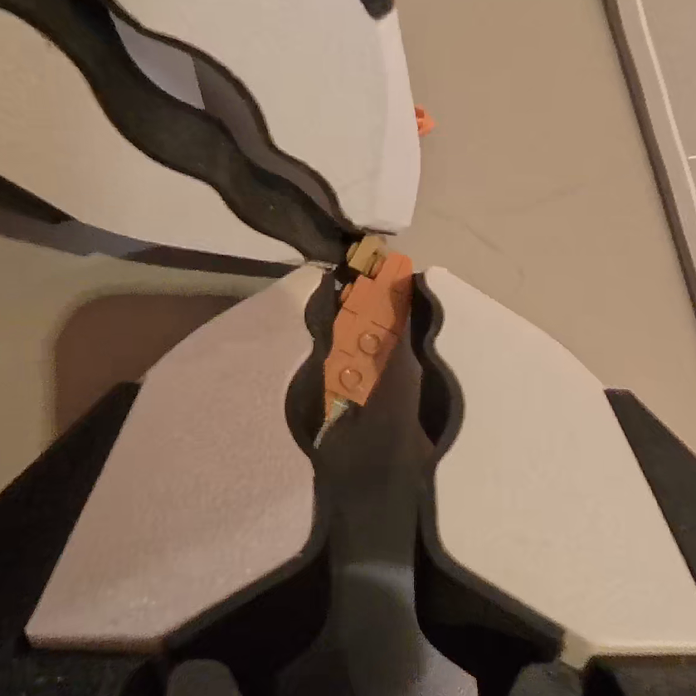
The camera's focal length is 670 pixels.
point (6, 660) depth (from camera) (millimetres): 63
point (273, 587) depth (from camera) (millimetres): 69
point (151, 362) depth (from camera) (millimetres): 147
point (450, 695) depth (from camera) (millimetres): 139
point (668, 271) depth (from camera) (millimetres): 160
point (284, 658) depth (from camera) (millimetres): 77
